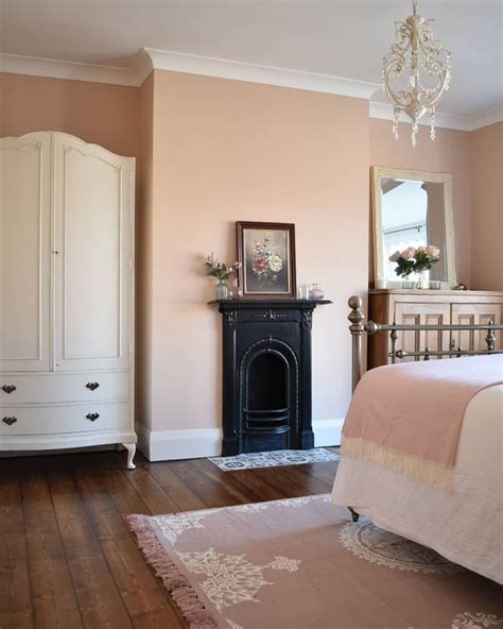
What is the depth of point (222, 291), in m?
4.531
